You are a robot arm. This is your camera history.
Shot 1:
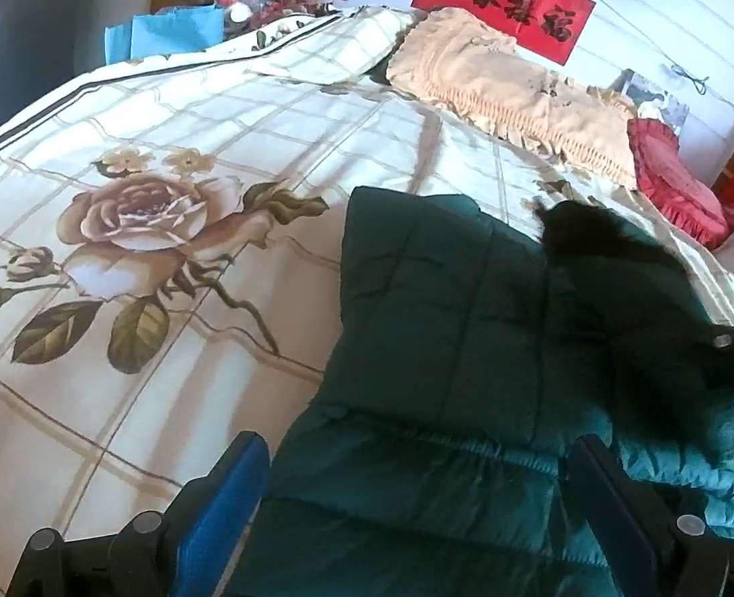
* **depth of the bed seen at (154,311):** 0.240 metres
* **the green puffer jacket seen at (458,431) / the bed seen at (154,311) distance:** 0.196 metres
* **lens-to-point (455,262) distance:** 0.245 metres
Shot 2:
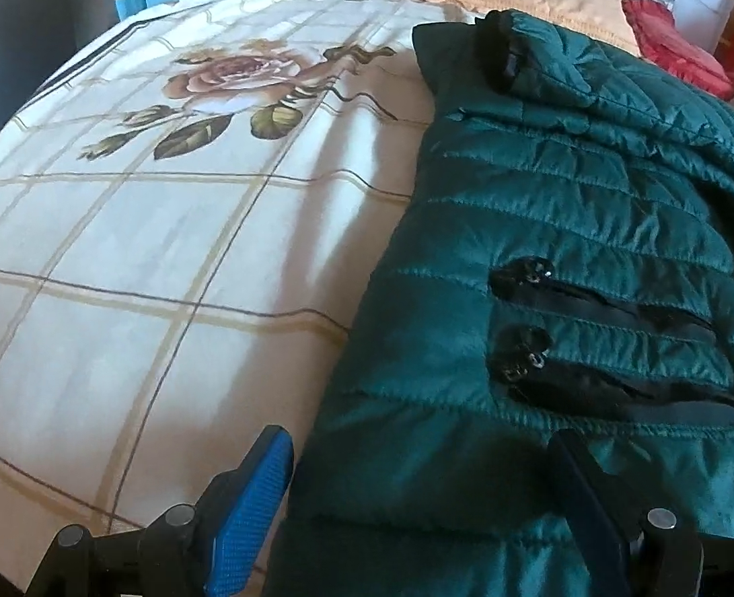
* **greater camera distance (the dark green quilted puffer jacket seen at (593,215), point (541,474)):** the dark green quilted puffer jacket seen at (593,215)
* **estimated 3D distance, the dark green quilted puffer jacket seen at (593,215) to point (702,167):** 0.141 metres
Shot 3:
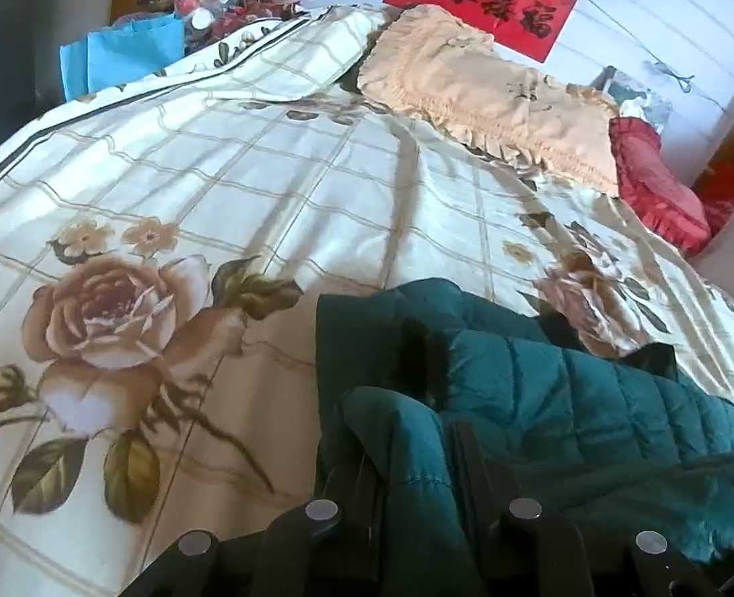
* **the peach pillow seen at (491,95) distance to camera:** 0.830 metres
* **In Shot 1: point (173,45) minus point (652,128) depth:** -0.224 metres
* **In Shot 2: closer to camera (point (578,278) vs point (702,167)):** point (578,278)
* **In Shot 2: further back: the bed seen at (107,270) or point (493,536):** the bed seen at (107,270)
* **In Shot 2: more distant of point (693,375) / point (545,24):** point (545,24)
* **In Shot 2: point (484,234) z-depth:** 0.171 metres
